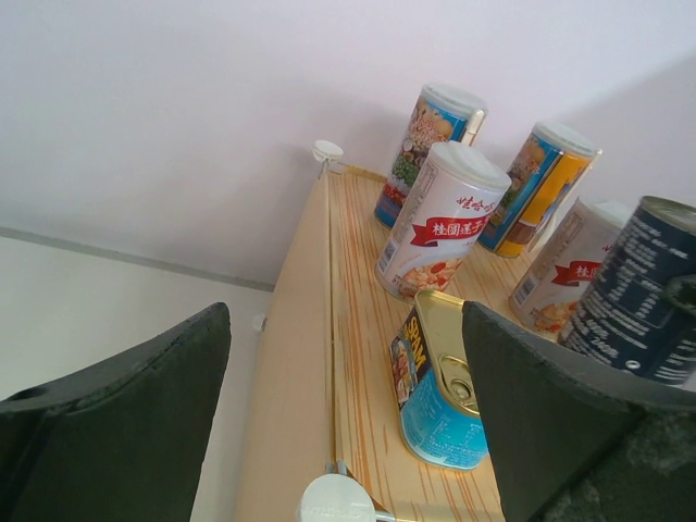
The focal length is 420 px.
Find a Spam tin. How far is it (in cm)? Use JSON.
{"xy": [438, 408], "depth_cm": 21.4}
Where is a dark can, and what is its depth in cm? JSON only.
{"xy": [624, 323], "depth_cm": 24.0}
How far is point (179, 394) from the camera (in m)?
0.10
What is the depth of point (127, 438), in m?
0.08
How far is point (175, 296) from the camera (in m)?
0.66
